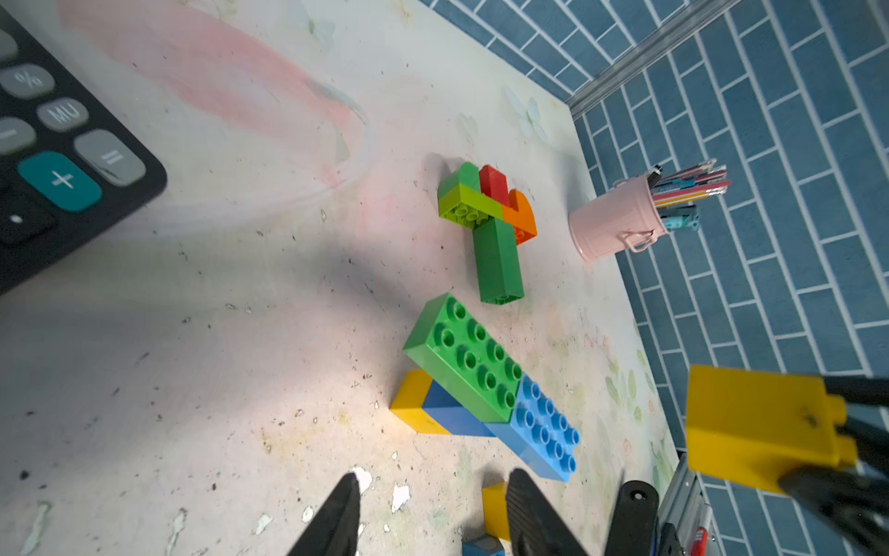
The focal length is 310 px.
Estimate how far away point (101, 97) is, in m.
0.166
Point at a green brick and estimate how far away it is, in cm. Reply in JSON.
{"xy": [452, 348], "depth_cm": 14.8}
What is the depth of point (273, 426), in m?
0.179
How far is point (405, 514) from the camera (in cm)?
21.7
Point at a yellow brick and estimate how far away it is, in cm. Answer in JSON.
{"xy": [760, 421], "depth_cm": 11.8}
